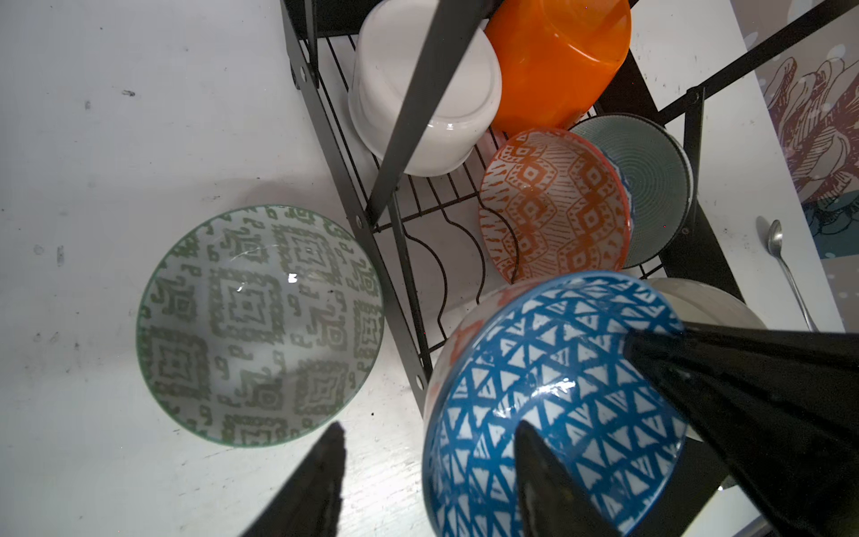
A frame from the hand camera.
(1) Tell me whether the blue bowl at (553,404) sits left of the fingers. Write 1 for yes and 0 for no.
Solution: 0
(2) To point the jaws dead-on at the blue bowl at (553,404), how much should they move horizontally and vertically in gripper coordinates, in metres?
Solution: Right by 0.067 m, then down by 0.046 m.
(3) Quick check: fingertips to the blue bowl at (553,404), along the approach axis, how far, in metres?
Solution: 0.048 m.
